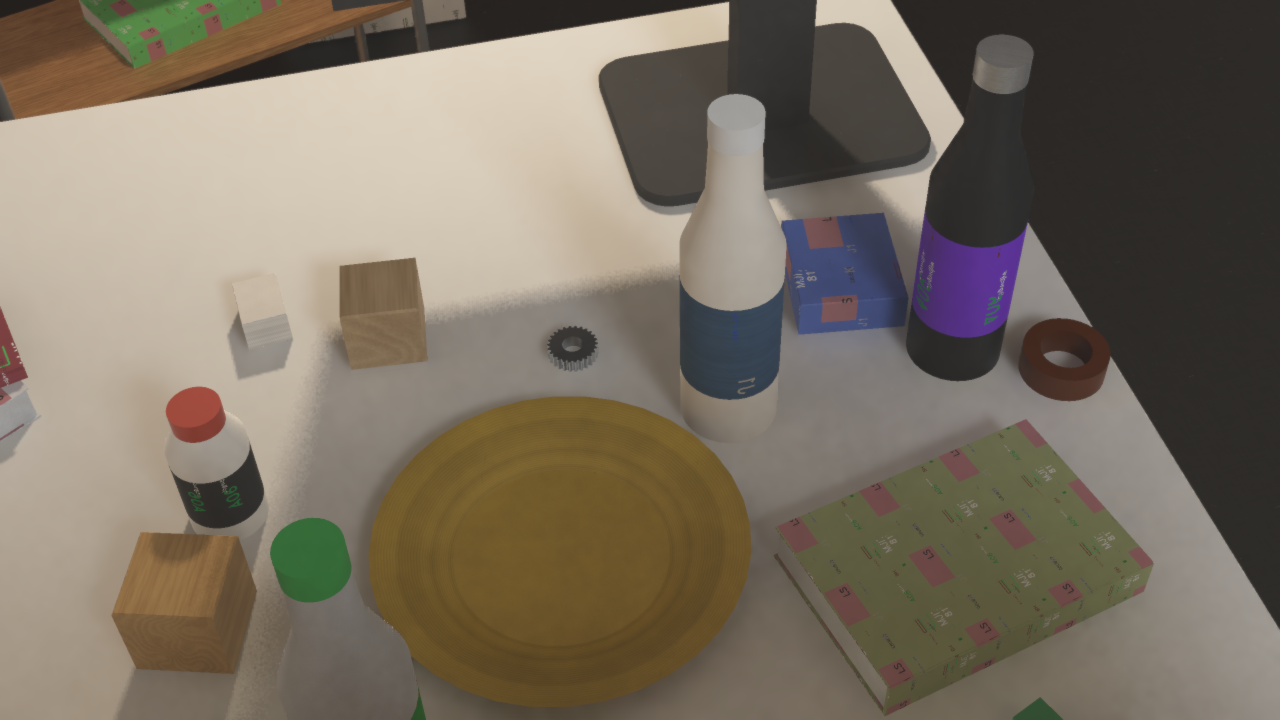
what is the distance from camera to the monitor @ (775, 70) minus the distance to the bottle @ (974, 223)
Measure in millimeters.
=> 216
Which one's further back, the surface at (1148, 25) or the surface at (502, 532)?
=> surface at (1148, 25)
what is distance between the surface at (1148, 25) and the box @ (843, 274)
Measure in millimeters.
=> 1810
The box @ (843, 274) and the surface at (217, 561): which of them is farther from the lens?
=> box @ (843, 274)
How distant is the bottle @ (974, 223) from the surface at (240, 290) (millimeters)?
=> 471
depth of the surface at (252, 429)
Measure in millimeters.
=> 990
